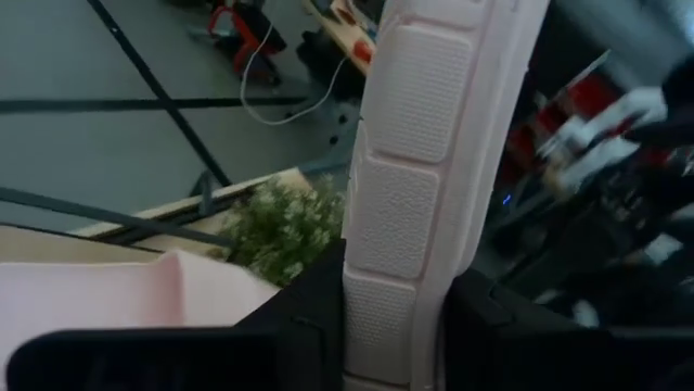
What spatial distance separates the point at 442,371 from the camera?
0.083 m

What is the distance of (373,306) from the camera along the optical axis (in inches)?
3.16

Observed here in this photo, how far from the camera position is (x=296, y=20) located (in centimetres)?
248.8

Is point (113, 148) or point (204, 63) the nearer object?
point (113, 148)

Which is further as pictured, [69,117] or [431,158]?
[69,117]

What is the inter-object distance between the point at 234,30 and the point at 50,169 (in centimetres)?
144.6

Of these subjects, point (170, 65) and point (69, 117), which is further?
point (170, 65)

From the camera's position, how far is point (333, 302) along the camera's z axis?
7.2 centimetres

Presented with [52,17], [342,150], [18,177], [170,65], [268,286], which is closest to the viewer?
[268,286]

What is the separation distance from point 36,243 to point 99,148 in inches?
55.52

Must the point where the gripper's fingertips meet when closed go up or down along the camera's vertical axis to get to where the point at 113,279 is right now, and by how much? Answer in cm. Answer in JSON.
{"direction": "down", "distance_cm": 3.7}

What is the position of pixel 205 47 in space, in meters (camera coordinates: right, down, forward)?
(-0.937, -0.986, 2.273)

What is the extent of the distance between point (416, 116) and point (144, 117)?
1886 mm

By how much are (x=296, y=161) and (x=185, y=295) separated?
78.54 inches

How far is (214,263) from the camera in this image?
273 millimetres

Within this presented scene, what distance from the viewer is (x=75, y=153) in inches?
52.51

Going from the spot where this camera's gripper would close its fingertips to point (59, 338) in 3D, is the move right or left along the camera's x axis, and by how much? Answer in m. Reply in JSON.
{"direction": "left", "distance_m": 0.040}

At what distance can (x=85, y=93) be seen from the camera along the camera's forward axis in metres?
1.510

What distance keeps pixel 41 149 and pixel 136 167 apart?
304mm

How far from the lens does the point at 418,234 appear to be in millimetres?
77

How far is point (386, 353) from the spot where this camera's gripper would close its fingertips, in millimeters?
32

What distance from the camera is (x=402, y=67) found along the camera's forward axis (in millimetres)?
73

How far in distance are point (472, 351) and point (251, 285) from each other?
0.818 ft

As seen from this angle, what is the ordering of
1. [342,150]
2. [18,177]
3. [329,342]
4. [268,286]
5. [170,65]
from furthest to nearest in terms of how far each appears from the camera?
[342,150] → [170,65] → [18,177] → [268,286] → [329,342]

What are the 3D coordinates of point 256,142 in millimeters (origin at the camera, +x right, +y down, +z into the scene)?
(-544, -327, 2056)

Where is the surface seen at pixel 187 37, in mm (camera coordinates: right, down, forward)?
(-1028, -1021, 2208)

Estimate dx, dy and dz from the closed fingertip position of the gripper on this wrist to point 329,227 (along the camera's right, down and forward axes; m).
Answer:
(-0.031, 0.011, 0.257)
